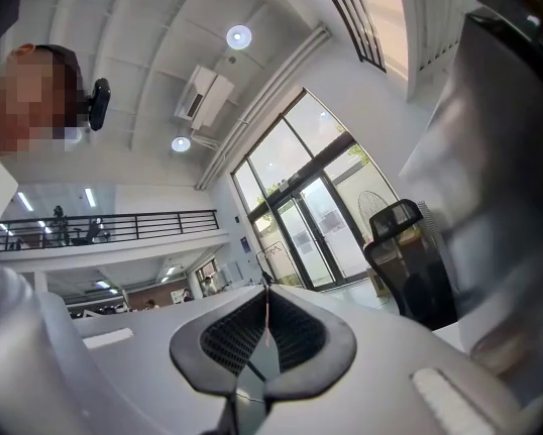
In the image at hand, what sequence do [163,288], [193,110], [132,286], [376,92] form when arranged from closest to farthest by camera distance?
[376,92] → [193,110] → [132,286] → [163,288]

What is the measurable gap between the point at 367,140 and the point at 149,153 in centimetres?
632.7

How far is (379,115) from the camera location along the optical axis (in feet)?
6.760

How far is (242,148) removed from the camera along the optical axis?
437.4cm

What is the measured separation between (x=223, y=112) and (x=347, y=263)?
5.556m

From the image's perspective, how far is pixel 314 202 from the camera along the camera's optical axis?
10.879 feet

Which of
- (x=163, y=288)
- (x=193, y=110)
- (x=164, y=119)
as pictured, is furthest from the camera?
(x=163, y=288)

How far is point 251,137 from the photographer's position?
4098 mm

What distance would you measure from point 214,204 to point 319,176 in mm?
3896

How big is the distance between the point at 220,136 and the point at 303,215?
153.45 inches

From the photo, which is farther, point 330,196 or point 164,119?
point 164,119

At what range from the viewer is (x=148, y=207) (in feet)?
12.533

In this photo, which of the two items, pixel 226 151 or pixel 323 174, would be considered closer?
pixel 323 174

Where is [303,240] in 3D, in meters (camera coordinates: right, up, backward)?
(0.756, -0.554, -3.562)

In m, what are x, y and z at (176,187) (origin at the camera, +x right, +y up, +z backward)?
(-3.410, 1.069, -4.819)

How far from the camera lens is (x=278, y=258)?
159.93 inches

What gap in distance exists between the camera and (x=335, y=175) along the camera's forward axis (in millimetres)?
2952

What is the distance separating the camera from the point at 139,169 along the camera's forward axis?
3.974m

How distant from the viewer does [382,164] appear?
7.255 ft

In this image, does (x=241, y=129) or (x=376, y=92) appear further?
(x=241, y=129)

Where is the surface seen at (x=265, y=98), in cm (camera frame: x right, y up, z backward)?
(-12.2, 301.3, -323.3)

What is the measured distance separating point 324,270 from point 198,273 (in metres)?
5.853

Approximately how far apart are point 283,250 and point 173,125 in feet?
16.610
